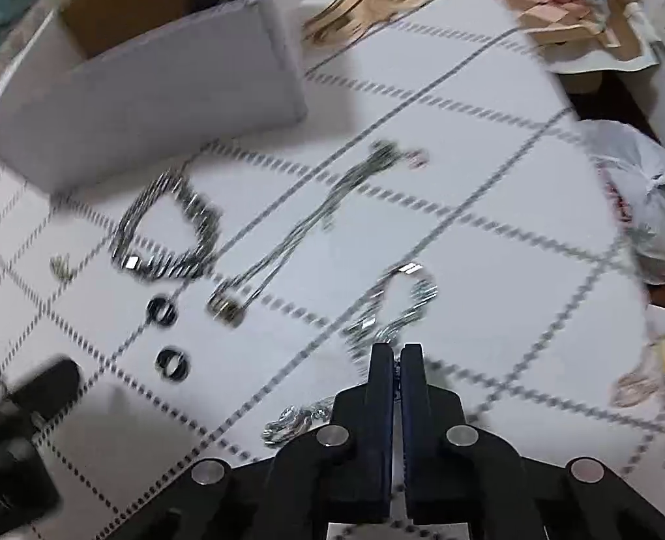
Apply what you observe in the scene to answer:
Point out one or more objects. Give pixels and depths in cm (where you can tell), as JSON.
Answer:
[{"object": "table", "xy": [529, 234], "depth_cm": 14.2}, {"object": "silver link chain", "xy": [399, 299]}]

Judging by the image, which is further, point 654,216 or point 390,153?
point 654,216

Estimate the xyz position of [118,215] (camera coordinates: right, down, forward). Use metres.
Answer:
(-0.114, -0.027, 0.190)

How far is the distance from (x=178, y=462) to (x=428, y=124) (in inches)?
7.04

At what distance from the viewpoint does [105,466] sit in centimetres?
14.2

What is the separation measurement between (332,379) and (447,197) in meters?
0.084

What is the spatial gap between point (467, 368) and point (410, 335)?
2.3 cm

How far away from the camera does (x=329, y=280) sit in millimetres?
153

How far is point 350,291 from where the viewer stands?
0.489 feet

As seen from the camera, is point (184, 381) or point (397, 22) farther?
point (397, 22)

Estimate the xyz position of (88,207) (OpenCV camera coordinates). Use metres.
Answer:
(-0.142, -0.033, 0.199)

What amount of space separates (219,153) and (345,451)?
158 mm

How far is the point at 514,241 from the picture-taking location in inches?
5.61

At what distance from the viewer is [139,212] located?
0.613 ft

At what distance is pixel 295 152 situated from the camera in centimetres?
17.9

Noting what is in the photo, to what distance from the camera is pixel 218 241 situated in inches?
6.69

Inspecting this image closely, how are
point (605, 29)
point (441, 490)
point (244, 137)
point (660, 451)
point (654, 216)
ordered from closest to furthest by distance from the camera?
point (441, 490)
point (660, 451)
point (244, 137)
point (654, 216)
point (605, 29)

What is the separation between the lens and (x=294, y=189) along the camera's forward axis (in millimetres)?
171
